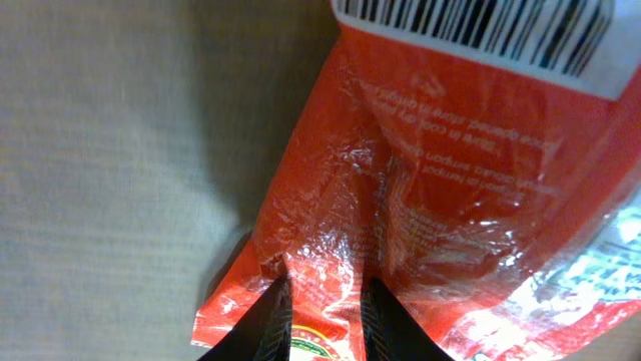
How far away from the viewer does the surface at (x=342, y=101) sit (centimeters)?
7.7cm, roughly.
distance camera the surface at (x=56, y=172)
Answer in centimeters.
It's roughly 9.5cm from the lens.
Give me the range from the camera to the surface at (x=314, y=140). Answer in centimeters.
Estimated at 8.2cm.
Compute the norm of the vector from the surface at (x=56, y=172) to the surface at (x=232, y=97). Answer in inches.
About 2.3in, straight-line.
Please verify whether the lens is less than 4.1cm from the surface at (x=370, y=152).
Nope.
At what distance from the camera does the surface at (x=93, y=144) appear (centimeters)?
9.2cm or so.
